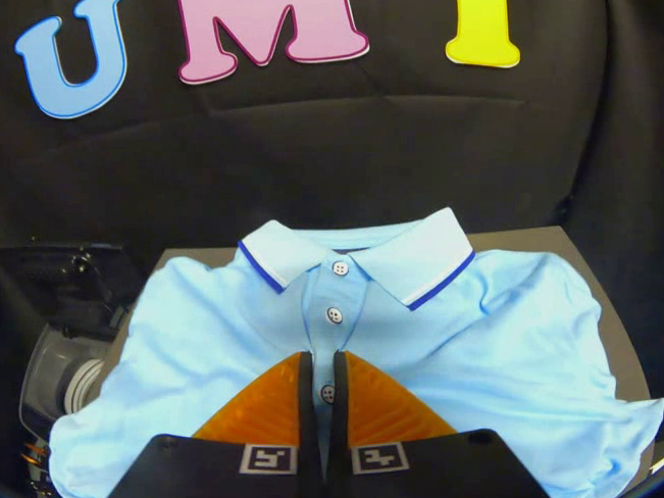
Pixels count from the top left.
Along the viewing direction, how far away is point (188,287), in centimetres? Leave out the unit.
22.1
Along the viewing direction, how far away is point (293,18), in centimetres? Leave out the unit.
42.1
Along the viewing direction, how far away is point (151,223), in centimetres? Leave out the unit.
70.4
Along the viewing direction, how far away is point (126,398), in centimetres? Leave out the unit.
14.4
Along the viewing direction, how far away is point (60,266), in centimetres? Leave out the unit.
34.1
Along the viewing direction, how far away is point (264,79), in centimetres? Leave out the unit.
50.3
